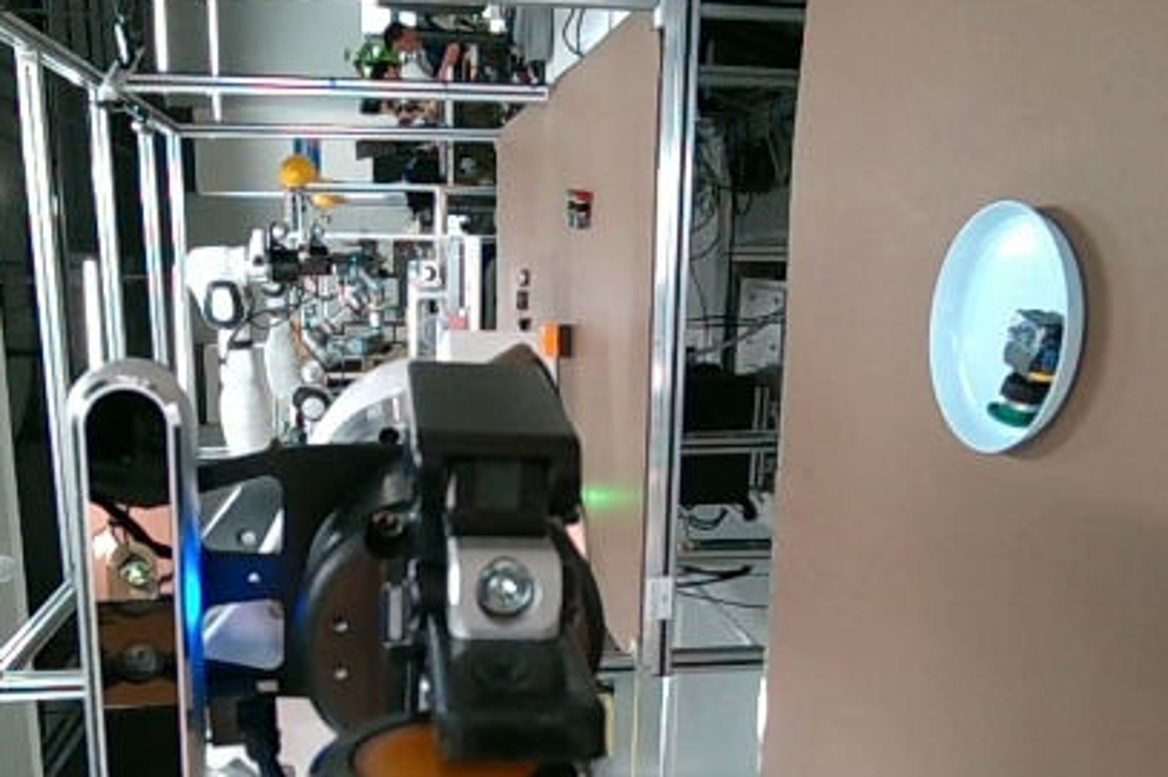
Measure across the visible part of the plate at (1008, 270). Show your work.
Actual size ≈ 18.6 cm
Opposite edges: (1007, 202), (1007, 448)
Size in the image = 448 − 202 = 246 px
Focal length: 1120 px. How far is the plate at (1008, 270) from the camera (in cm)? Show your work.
Depth = focal length × actual size ÷ size in the image = 1120 × 18.6 ÷ 246 = 84.7 cm
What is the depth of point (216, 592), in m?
0.297
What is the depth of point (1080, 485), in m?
0.767
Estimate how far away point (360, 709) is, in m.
0.279
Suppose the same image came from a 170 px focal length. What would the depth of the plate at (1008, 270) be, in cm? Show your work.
Depth = focal length × actual size ÷ size in the image = 170 × 18.6 ÷ 246 = 12.9 cm
